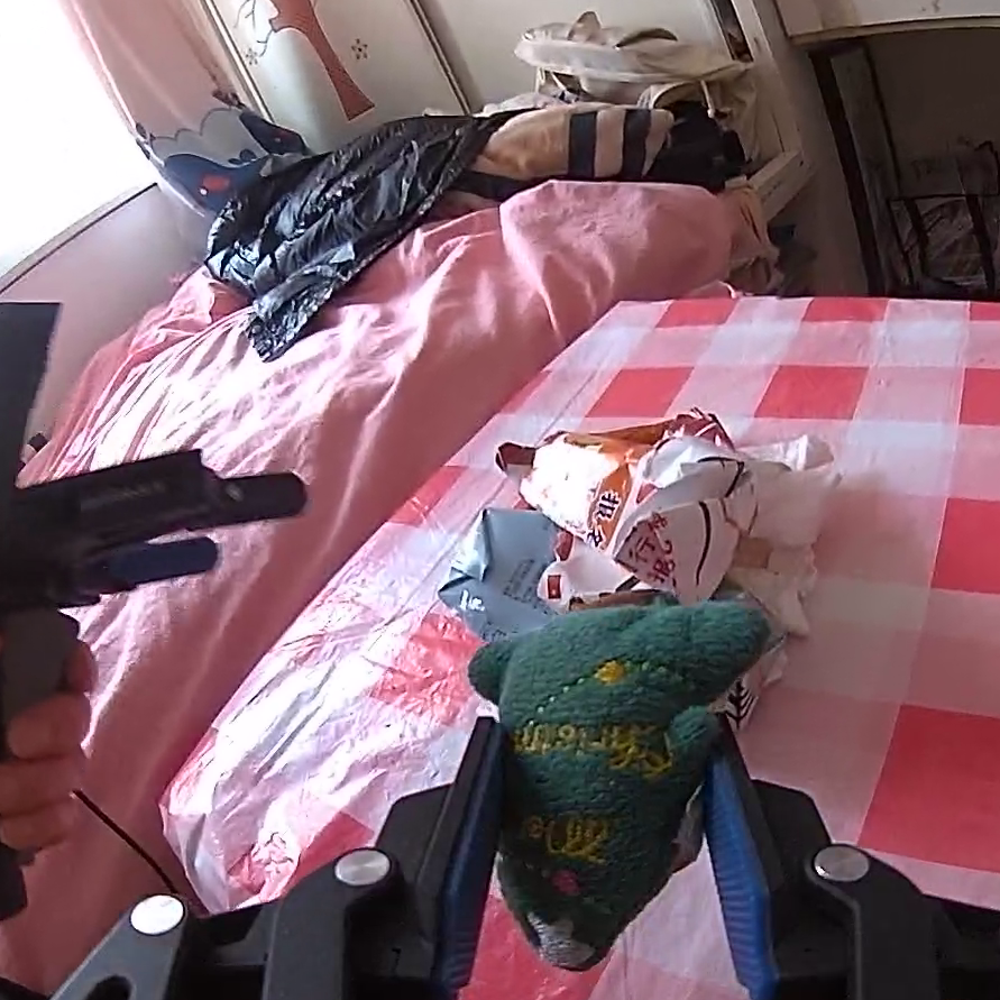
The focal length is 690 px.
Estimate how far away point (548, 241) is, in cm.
59.2
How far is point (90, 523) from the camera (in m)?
0.167
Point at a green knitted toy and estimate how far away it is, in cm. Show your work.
Location: (604, 695)
Edges: (613, 608), (654, 895)
Span in pixels = √((654 - 613)² + (895 - 608)²) = 290 px
Actual span ≈ 4.9 cm
Depth = focal length · actual span / span in pixels = 690 · 4.9 / 290 = 11.7 cm
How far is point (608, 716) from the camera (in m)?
0.106
